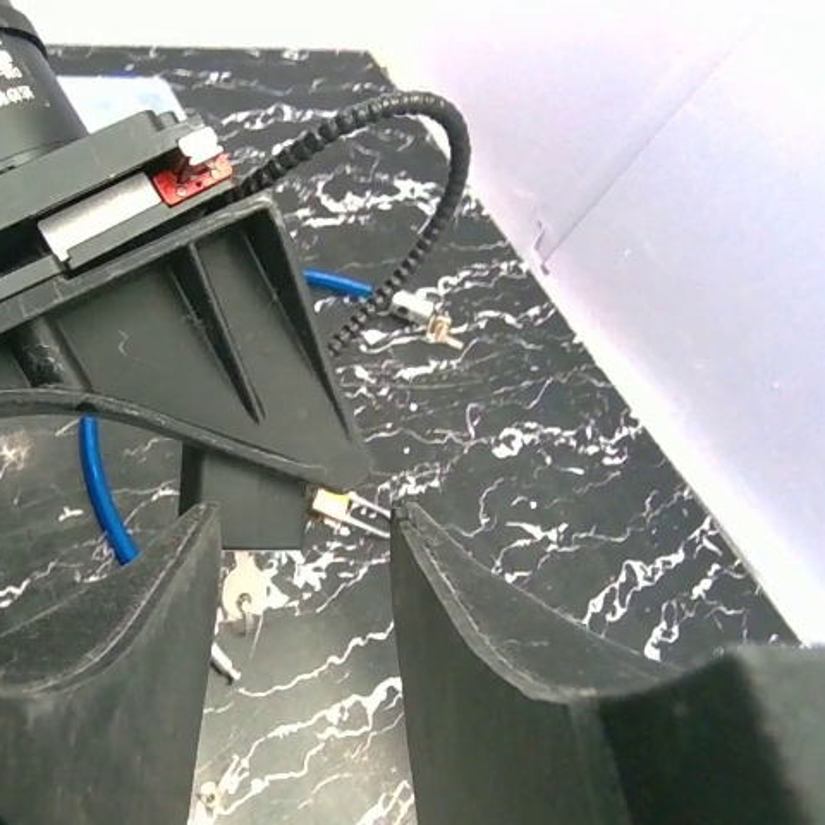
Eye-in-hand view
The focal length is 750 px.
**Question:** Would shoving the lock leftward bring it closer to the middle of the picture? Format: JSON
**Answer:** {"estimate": "no"}

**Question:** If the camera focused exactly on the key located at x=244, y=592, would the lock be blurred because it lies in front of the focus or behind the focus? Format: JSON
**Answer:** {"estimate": "in front of the focus"}

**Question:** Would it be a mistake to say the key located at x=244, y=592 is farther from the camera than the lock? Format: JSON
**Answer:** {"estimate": "no"}

